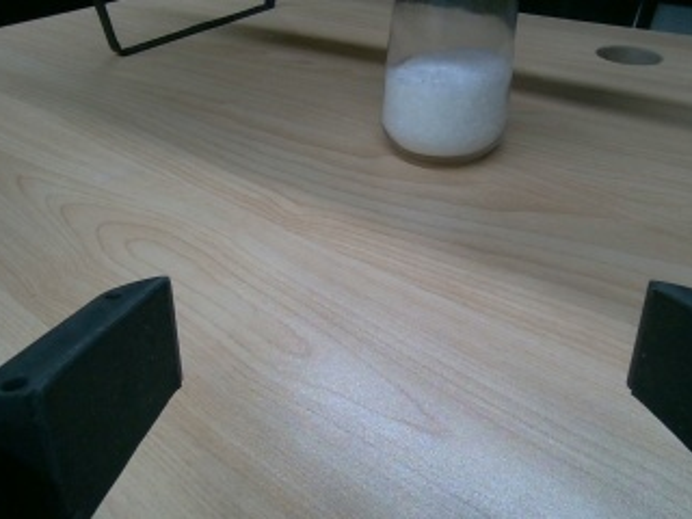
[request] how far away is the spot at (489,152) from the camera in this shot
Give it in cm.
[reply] 21.7
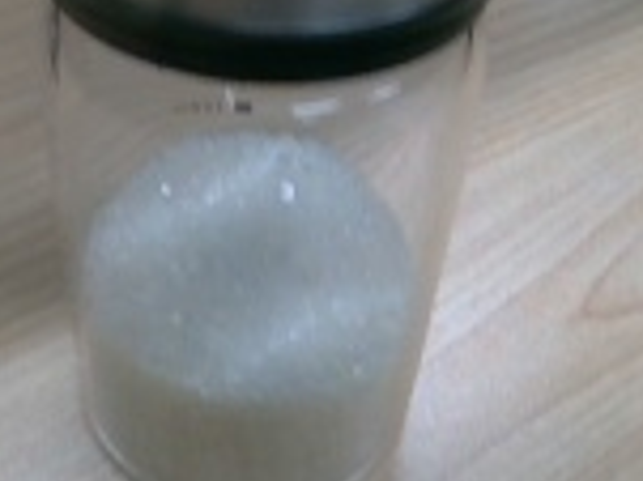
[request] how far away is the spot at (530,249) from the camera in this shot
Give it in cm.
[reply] 15.0
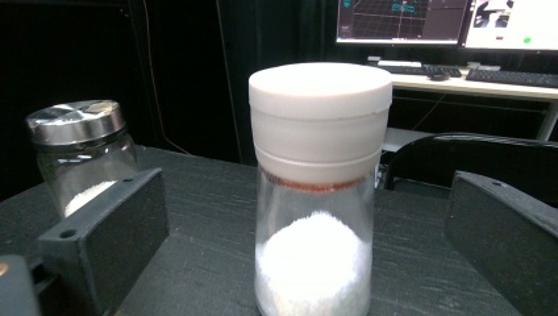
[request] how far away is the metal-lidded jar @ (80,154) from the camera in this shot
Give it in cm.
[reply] 17.7
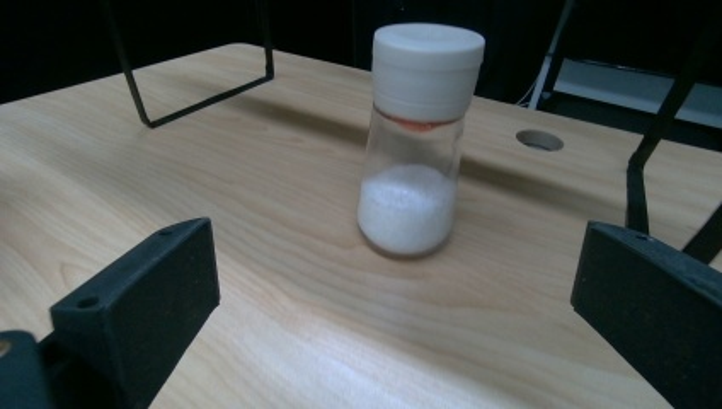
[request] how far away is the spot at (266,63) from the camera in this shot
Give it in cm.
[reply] 43.8
